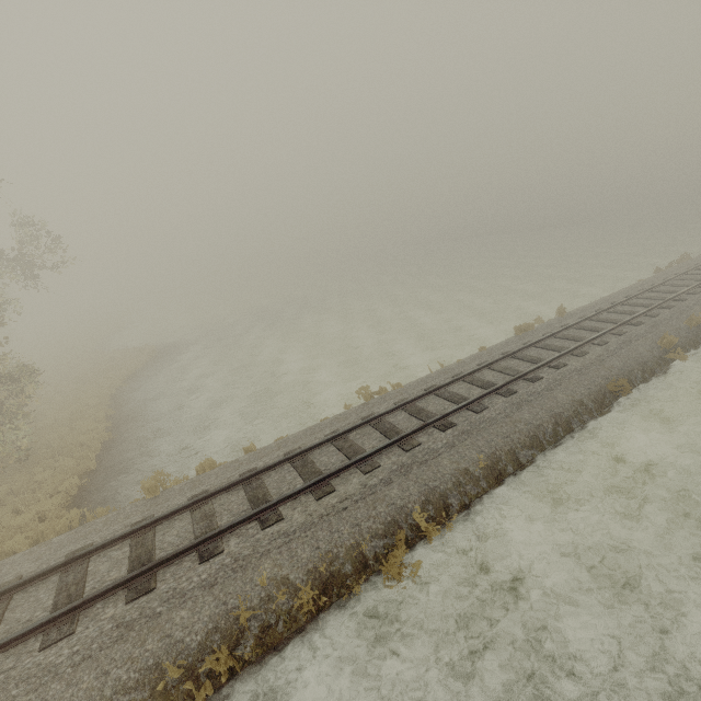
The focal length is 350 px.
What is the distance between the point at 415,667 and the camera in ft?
19.7

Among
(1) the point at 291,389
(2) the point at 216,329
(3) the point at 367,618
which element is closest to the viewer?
(3) the point at 367,618

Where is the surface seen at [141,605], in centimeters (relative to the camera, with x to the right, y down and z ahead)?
(-410, 501, 689)

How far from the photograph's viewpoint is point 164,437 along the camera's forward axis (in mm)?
15086

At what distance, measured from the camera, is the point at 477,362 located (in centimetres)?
1477

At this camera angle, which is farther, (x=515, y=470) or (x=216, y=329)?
(x=216, y=329)

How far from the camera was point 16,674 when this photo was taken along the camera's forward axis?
608 centimetres

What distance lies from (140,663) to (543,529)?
8.50 meters

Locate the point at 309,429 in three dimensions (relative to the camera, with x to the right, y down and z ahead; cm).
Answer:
(-144, 278, 1227)

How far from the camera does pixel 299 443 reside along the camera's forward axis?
448 inches

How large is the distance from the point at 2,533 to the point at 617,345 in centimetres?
2174

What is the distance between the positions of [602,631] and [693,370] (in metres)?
11.8

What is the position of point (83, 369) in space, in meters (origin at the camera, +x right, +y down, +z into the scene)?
(-19.99, 1.44, 26.27)

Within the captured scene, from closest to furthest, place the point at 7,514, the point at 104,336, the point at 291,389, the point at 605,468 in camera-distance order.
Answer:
the point at 605,468 → the point at 7,514 → the point at 291,389 → the point at 104,336

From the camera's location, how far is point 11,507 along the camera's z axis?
1158cm

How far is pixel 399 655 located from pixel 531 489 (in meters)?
5.26

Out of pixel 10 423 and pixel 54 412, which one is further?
pixel 54 412

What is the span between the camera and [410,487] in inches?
345

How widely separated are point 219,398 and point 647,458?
57.0ft

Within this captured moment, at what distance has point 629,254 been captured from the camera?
34.2 m

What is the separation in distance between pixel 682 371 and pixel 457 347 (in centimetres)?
944

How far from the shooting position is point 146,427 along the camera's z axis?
640 inches

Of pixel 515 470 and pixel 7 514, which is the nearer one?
pixel 515 470
